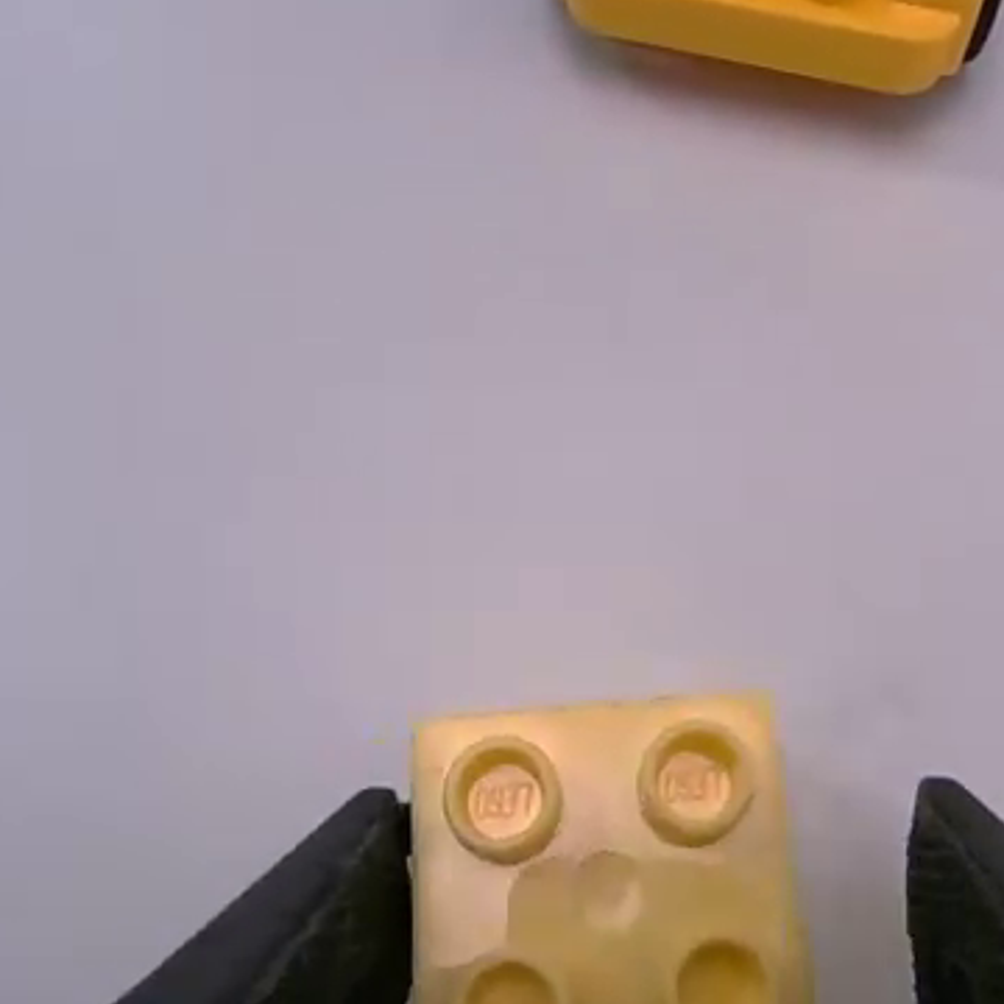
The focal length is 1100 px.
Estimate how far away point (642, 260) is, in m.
0.14
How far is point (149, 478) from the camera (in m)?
0.12
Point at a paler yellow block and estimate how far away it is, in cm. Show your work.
Position in the image: (612, 946)
Endpoints: (416, 904), (796, 898)
Span in pixels = sqrt((796 - 416)^2 + (904 - 898)^2) = 380 px
True span: about 3.0 cm
Distance = focal length * true span / span in pixels = 1100 * 3.0 / 380 = 8.7 cm
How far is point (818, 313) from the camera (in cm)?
13.9
